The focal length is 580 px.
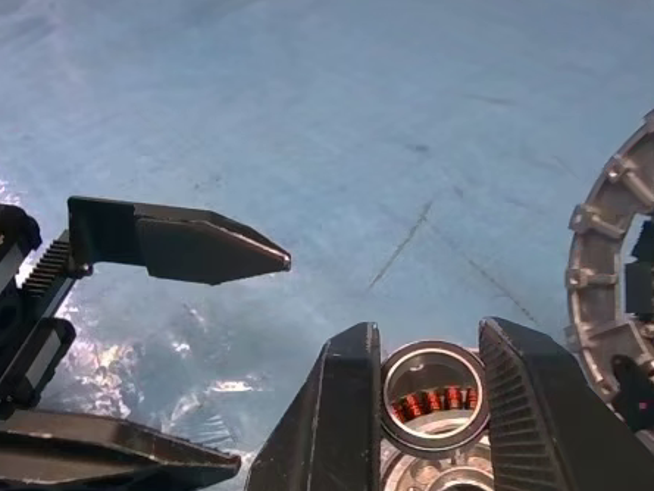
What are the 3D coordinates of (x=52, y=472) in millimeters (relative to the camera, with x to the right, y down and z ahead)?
(-64, 53, 135)

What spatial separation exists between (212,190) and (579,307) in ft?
0.658

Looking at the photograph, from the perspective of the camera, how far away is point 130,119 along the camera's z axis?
37.1 centimetres

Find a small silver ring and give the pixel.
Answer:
(435, 394)

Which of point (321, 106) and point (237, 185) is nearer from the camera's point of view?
point (237, 185)

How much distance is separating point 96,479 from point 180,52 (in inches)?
14.28

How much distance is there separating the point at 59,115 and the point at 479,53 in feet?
0.903

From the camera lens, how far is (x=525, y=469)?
0.071 meters

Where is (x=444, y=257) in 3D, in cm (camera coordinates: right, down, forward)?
(5.1, 0.6, 24.9)

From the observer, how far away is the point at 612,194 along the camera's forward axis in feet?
0.509

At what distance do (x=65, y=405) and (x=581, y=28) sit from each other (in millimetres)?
383

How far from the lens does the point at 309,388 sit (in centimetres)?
7.8

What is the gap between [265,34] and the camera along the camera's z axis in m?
0.442

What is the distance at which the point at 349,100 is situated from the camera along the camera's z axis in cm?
35.7

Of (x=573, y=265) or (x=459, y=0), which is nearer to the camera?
(x=573, y=265)

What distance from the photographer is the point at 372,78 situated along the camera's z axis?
0.374 metres

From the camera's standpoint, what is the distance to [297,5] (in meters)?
0.476

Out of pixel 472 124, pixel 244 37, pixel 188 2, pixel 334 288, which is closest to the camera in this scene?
pixel 334 288
